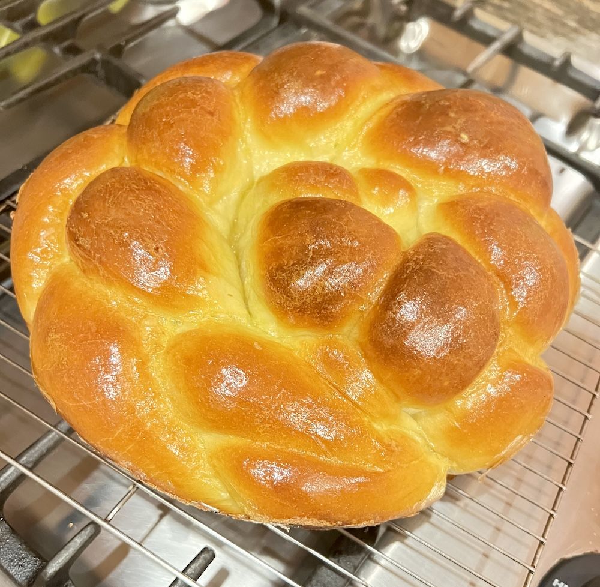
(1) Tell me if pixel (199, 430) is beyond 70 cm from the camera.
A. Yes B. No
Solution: B
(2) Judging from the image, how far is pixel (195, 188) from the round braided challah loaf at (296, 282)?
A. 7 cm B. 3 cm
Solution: A
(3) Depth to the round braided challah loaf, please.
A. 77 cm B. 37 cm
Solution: B
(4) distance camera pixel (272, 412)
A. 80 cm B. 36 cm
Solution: B
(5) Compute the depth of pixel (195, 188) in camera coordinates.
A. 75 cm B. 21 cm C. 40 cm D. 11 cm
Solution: C
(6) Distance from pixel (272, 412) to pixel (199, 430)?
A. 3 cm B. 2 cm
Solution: A
